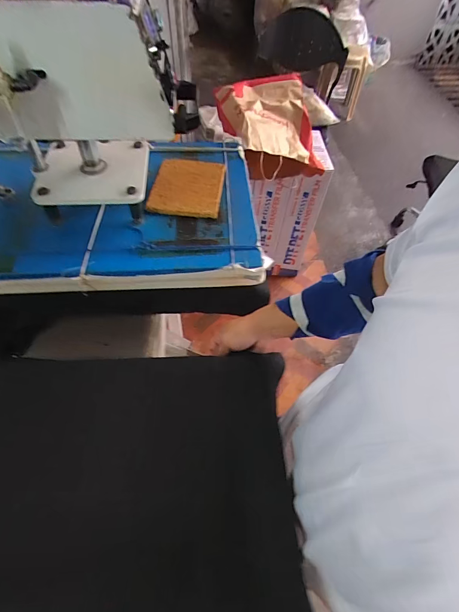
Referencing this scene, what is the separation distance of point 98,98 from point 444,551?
0.589 m

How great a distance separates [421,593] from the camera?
0.700 feet

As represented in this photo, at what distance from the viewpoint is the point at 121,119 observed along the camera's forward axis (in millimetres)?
491

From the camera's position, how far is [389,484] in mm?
248

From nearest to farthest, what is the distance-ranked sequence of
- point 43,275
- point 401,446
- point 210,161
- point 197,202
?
point 401,446 < point 43,275 < point 197,202 < point 210,161

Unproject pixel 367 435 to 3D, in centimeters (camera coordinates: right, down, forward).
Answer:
(11.2, 10.5, 27.5)

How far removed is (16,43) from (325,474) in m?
0.601

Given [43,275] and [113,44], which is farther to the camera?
[43,275]

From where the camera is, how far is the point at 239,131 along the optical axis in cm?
120.1

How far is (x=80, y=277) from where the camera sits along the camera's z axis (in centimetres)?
58.0

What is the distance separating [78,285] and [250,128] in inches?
32.83

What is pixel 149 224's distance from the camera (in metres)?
0.648

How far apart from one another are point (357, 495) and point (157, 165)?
2.440ft

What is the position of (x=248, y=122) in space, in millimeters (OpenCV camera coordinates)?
(63, -615, 1141)

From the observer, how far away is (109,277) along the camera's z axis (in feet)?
1.931

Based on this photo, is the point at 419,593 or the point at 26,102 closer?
the point at 419,593

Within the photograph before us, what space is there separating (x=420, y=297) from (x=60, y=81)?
500mm

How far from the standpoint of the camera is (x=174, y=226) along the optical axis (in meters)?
0.649

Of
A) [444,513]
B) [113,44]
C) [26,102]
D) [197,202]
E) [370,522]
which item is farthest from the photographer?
[197,202]

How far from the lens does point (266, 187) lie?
4.516 feet

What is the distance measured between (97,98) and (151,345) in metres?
0.427

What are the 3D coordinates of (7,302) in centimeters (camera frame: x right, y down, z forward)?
(-41.0, -0.7, 62.7)

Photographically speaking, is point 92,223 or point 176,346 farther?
point 176,346
